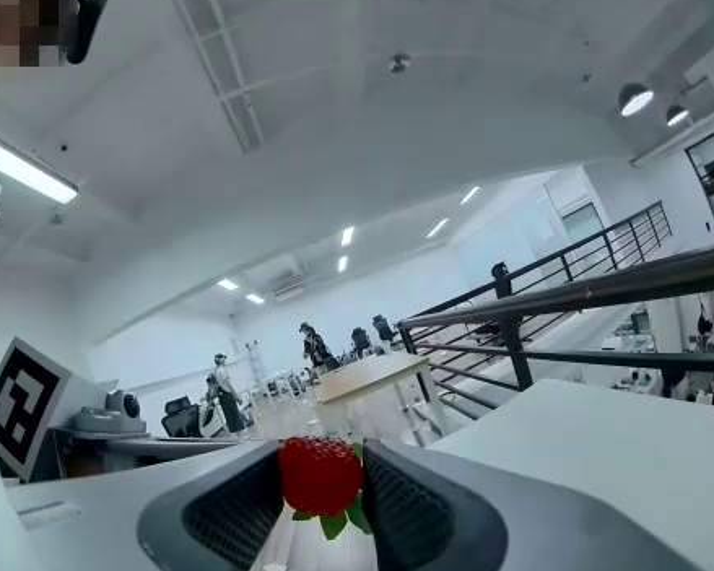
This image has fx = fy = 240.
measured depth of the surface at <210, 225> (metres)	2.3
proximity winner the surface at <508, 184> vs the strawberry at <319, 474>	strawberry at <319, 474>
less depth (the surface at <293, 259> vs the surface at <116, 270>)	surface at <116, 270>
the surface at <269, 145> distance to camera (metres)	2.5
